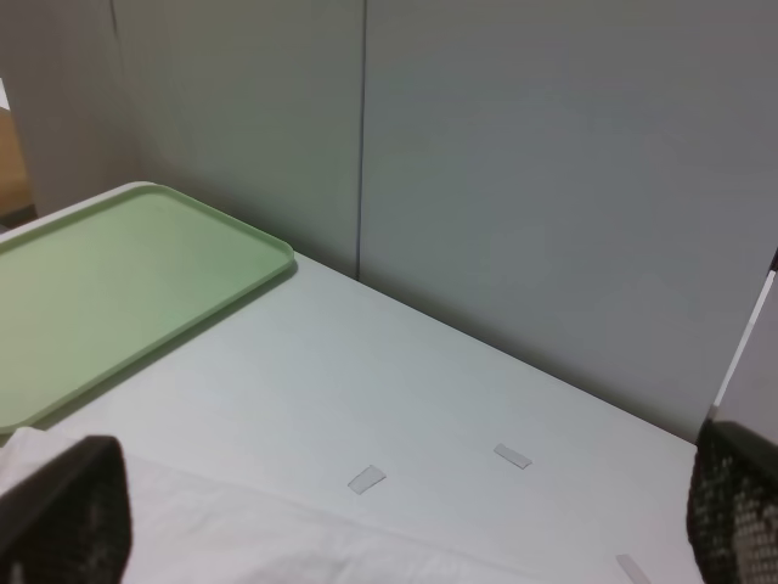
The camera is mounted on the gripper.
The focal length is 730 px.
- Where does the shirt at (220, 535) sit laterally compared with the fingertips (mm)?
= left 118
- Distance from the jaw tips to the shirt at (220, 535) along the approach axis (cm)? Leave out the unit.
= 31.1
